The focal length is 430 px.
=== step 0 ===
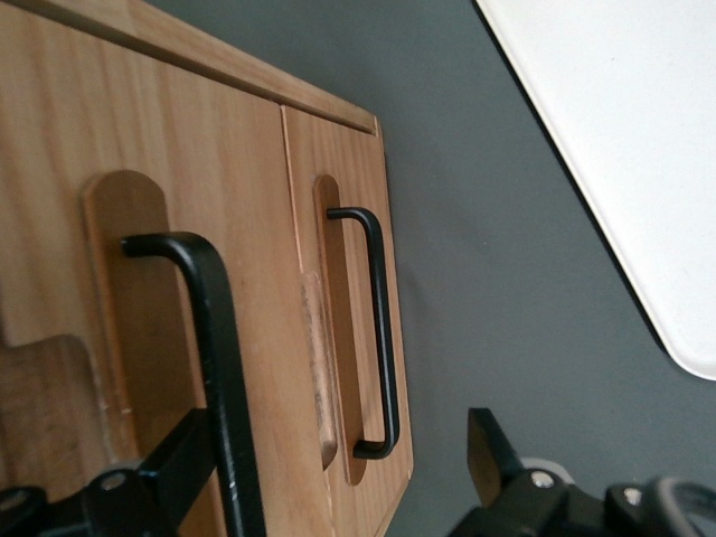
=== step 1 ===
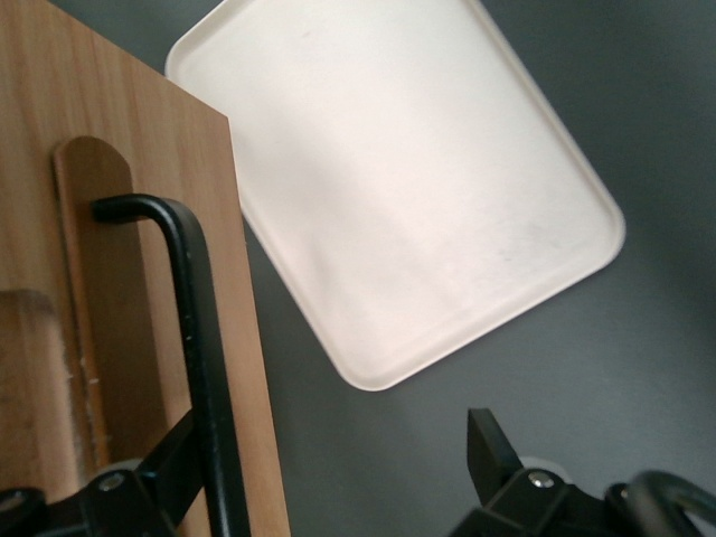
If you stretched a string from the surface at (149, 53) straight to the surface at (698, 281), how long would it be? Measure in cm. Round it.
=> 55 cm
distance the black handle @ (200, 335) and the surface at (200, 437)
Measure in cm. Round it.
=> 3 cm
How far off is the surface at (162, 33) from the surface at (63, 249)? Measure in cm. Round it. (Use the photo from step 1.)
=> 39 cm
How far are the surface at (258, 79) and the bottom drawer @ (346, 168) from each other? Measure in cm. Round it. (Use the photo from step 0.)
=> 11 cm
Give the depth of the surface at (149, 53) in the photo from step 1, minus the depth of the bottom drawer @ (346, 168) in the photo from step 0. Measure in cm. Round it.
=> 12 cm
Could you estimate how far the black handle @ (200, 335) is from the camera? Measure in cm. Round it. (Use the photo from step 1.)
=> 13 cm
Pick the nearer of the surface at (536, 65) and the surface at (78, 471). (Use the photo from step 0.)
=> The surface at (78, 471)
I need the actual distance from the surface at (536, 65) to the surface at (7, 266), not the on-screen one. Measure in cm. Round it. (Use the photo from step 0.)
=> 36 cm
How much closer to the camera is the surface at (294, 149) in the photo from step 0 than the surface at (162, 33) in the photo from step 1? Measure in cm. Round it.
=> 19 cm
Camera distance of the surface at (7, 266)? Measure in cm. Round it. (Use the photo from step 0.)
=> 11 cm
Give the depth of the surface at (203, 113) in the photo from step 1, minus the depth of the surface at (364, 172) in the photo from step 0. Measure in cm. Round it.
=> -11 cm
